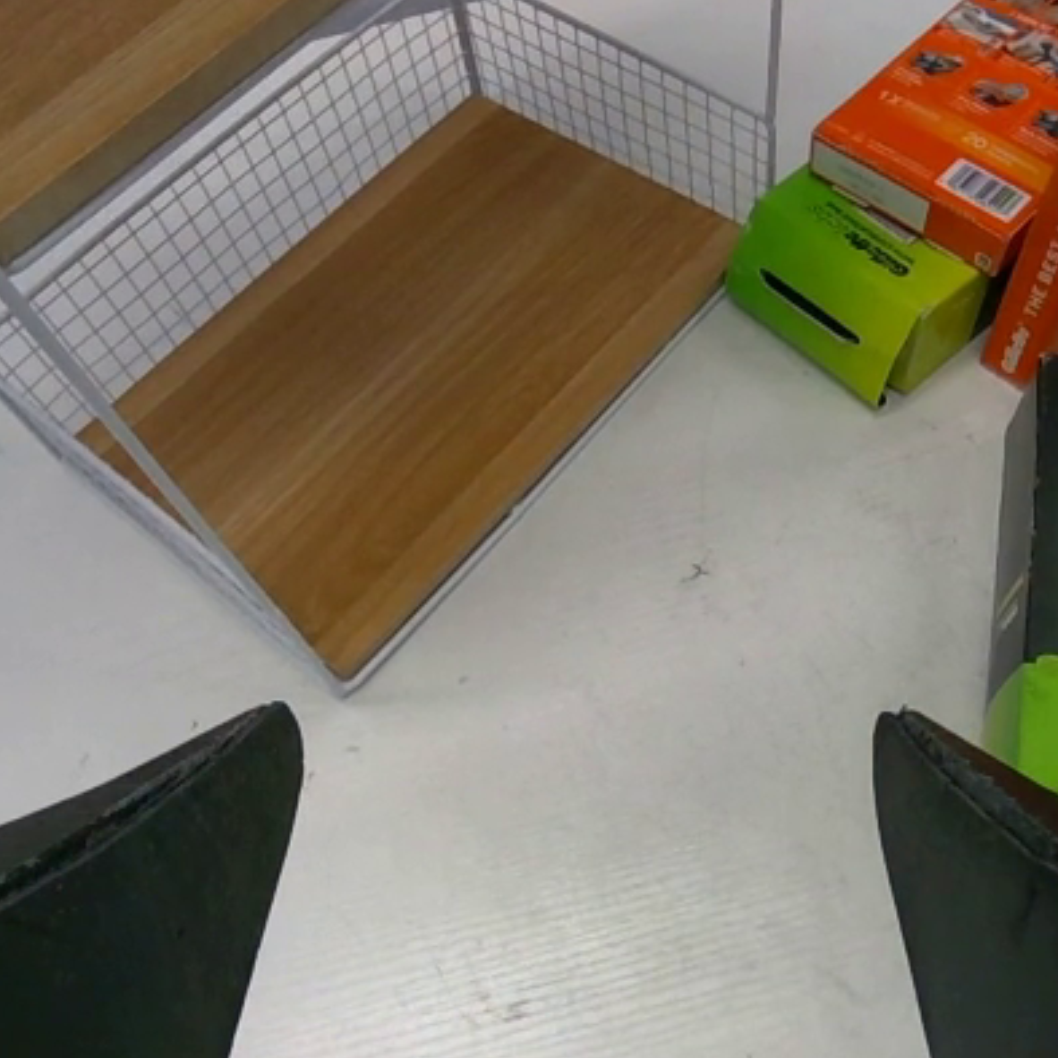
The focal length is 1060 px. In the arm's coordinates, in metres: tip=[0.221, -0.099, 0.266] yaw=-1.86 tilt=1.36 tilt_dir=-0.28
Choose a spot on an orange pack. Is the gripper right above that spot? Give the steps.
Orange pack: at (949, 143)
Going straight down, the gripper lands at: (663, 983)
Offset right in the picture ≈ 0.123 m
Offset up in the picture ≈ 0.320 m
Picture right, in the arm's axes = (cos(yaw), sin(yaw)) = (cos(-1.86), sin(-1.86)) = (-0.285, -0.958)
Picture up, in the arm's axes = (-sin(yaw), cos(yaw)) = (0.958, -0.285)
Move = offset right · picture right + offset up · picture up = 0.123 · (-0.285, -0.958) + 0.320 · (0.958, -0.285) = (0.272, -0.209) m
Target = tip + move = (0.221, -0.099) + (0.272, -0.209) = (0.493, -0.308) m
Length of the move = √(0.272² + (-0.209)²) = 0.343 m
Lined up (within 0.02 m)? 0.343 ≥ 0.02, so no
